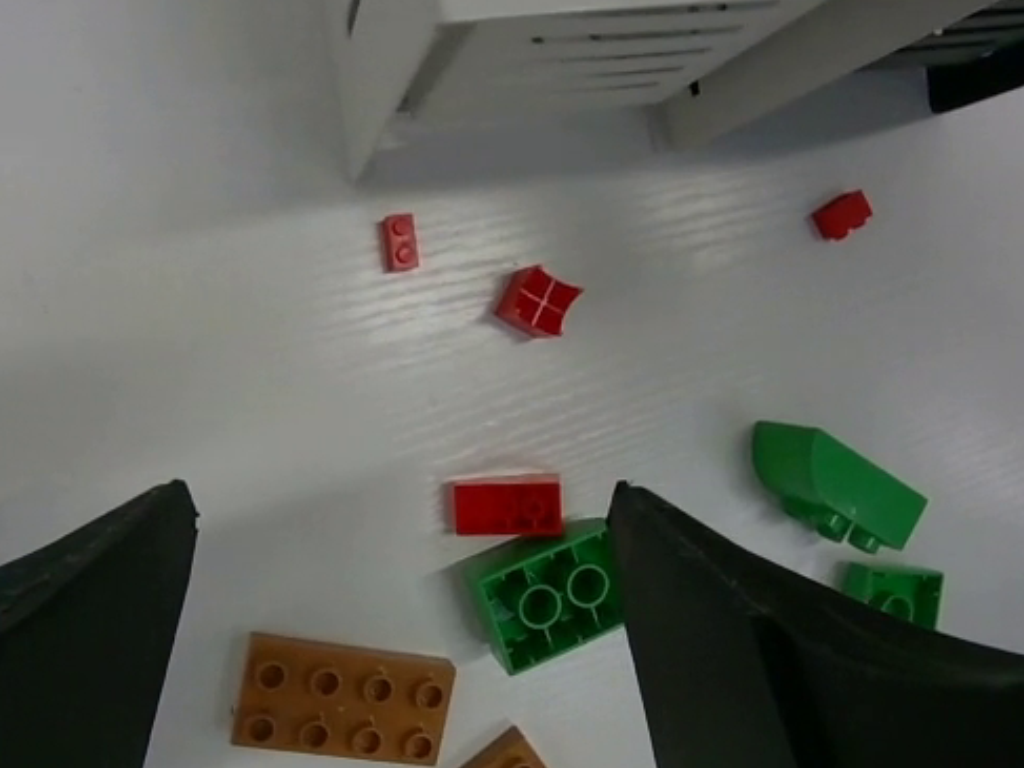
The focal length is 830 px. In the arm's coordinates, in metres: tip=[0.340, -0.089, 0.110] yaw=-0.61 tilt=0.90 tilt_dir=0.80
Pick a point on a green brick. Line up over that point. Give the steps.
Green brick: at (543, 596)
Spot straight below the gripper: (342, 467)
Error right in the picture ~ 0.059 m
Error up in the picture ~ -0.039 m
Picture right, in the arm's axes = (cos(yaw), sin(yaw)) = (cos(-0.61), sin(-0.61)) = (0.820, -0.573)
Picture up, in the arm's axes = (-sin(yaw), cos(yaw)) = (0.573, 0.820)
Move = error right * picture right + error up * picture up = 0.059 * (0.820, -0.573) + (-0.039) * (0.573, 0.820) = (0.026, -0.066) m
New position = tip + move = (0.340, -0.089) + (0.026, -0.066) = (0.366, -0.155) m
Length of the move = sqrt(0.026**2 + (-0.066)**2) = 0.071 m
Lined up already (within 0.02 m)? 0.071 >= 0.02, so no
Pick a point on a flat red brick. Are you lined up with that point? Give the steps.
Flat red brick: at (507, 506)
Spot straight below the gripper: (342, 467)
Error right in the picture ~ 0.049 m
Error up in the picture ~ -0.012 m
Picture right, in the arm's axes = (cos(yaw), sin(yaw)) = (cos(-0.61), sin(-0.61)) = (0.820, -0.573)
Picture up, in the arm's axes = (-sin(yaw), cos(yaw)) = (0.573, 0.820)
Move = error right * picture right + error up * picture up = 0.049 * (0.820, -0.573) + (-0.012) * (0.573, 0.820) = (0.033, -0.038) m
New position = tip + move = (0.340, -0.089) + (0.033, -0.038) = (0.373, -0.127) m
Length of the move = sqrt(0.033**2 + (-0.038)**2) = 0.050 m
Lined up (within 0.02 m)? 0.050 >= 0.02, so no
